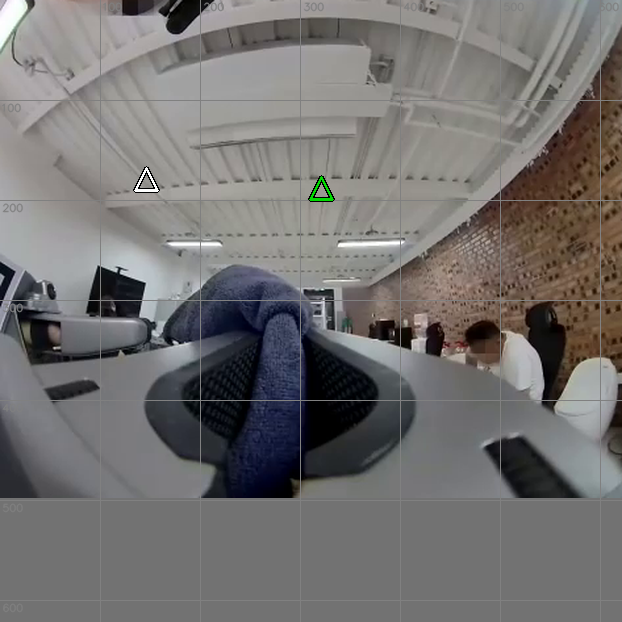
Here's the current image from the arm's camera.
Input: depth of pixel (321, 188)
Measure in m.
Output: By my estimate, pixel (321, 188) is 2.42 m from the camera.
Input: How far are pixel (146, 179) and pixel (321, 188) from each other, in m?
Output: The segment joining pixel (146, 179) and pixel (321, 188) has a length of 2.29 m.
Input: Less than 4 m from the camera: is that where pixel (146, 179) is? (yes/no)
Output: yes
